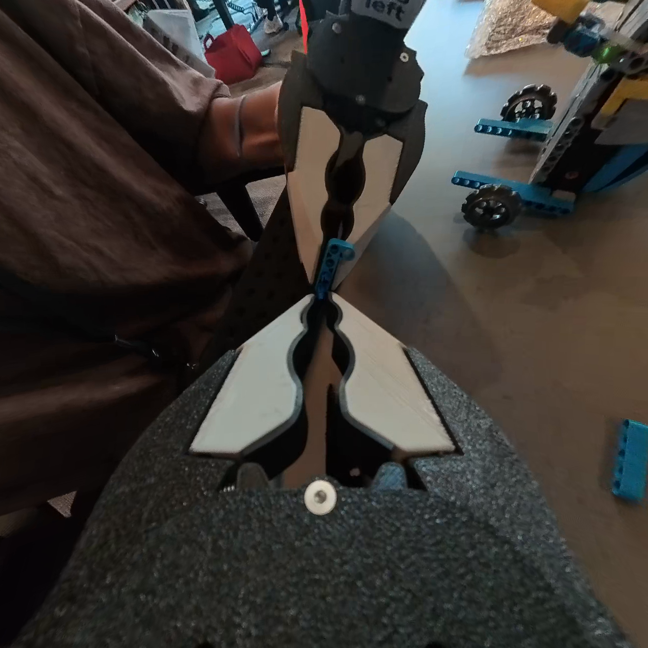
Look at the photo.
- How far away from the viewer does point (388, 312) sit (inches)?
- 8.9 inches
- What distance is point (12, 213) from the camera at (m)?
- 0.193 meters
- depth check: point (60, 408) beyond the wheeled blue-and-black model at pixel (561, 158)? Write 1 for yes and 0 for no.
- 1
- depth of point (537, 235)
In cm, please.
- 20.9 centimeters
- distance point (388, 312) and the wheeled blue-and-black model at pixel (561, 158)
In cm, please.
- 15.5 centimeters
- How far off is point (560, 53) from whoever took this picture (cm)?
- 28.3 centimeters
